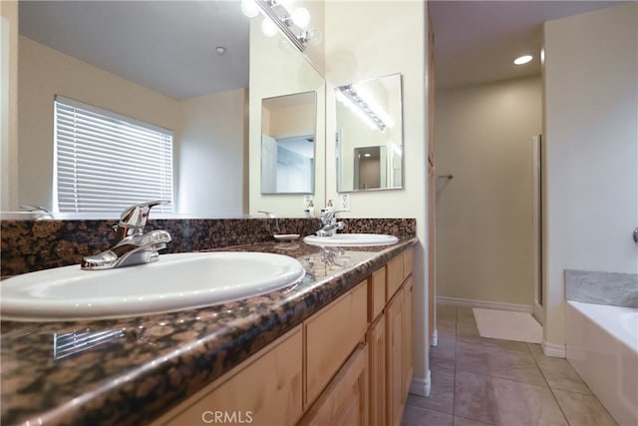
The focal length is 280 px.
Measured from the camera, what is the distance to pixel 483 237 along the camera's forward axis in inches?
115

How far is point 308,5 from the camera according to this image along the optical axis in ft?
5.64

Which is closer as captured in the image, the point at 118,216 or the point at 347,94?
the point at 118,216

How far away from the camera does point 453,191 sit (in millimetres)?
3041

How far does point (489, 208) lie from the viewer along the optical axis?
2.91m

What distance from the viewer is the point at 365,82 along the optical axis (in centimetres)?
178

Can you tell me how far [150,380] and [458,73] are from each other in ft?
10.8

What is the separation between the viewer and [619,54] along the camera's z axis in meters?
1.88

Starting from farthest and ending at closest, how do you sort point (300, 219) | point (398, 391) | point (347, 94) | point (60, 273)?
point (347, 94), point (300, 219), point (398, 391), point (60, 273)

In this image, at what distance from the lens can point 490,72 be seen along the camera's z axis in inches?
107

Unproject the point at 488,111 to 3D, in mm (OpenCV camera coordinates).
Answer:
(1745, -1044, 2902)

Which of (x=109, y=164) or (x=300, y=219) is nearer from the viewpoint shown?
(x=109, y=164)

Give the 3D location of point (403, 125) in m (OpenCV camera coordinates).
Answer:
(0.50, -0.52, 1.66)

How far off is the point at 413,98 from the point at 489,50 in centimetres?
138

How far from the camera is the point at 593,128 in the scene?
1.91 metres

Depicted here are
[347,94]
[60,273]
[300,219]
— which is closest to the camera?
[60,273]

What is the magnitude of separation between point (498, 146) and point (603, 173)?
1.08 meters

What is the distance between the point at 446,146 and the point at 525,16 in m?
1.25

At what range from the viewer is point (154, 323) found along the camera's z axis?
0.99 feet

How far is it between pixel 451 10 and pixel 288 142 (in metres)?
1.53

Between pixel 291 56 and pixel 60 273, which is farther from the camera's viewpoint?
pixel 291 56

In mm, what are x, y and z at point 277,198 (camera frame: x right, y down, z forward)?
(-213, -77, 1455)

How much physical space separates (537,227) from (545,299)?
2.67 ft
